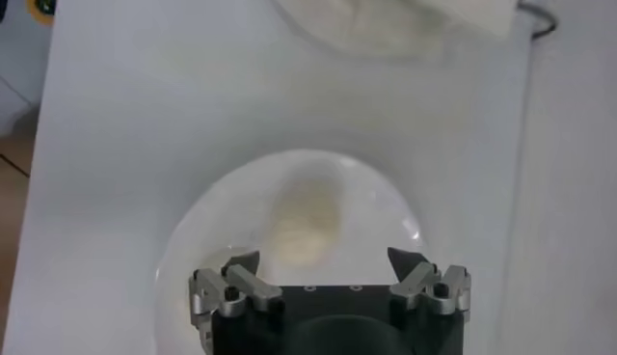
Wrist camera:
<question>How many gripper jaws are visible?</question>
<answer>There are two gripper jaws.</answer>
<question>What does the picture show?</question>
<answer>A blurry view past a black and metallic gripper shows a white plate with a pale, off-white item on it, set on a white surface.</answer>
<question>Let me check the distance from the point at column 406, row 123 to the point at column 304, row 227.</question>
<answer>Approximately 0.185 meters</answer>
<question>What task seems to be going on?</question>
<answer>Handling pale food-like items on a plate</answer>
